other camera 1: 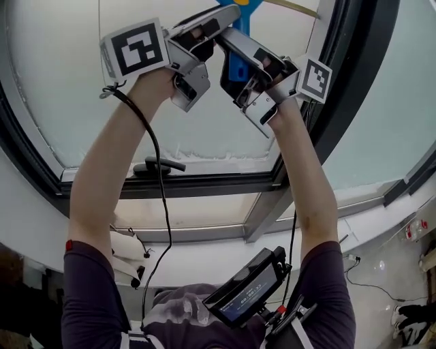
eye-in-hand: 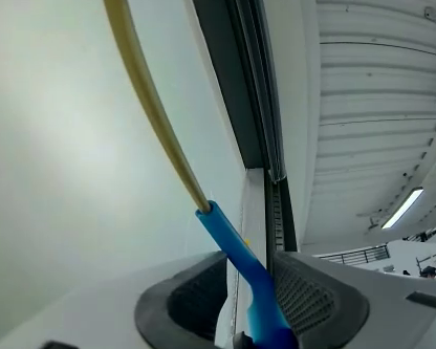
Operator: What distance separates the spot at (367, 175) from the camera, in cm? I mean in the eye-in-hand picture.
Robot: 147.8 centimetres
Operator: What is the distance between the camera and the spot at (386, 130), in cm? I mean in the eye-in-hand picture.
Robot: 103.2 centimetres
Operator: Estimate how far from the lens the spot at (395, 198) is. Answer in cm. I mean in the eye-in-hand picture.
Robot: 162.5 centimetres
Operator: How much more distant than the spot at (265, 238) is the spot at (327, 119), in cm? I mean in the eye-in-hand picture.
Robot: 86.9 centimetres
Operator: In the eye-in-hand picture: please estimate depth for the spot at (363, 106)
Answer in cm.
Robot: 97.5 centimetres
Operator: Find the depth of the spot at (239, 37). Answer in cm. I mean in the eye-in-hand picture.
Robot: 20.2 centimetres
